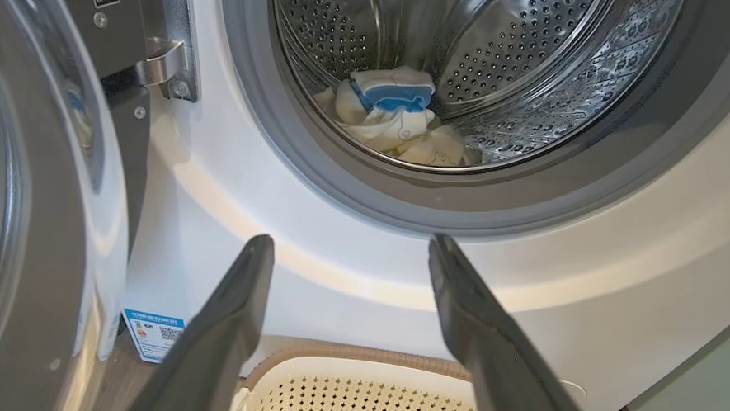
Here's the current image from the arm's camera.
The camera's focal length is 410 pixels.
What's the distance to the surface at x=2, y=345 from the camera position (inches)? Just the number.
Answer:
7.2
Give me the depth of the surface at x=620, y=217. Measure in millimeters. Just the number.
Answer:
309
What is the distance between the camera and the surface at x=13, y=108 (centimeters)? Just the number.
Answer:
15.0
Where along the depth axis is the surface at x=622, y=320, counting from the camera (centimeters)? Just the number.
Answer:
36.4
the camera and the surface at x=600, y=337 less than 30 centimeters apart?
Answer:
nope
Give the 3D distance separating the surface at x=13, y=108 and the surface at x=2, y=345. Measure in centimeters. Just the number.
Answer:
11.4
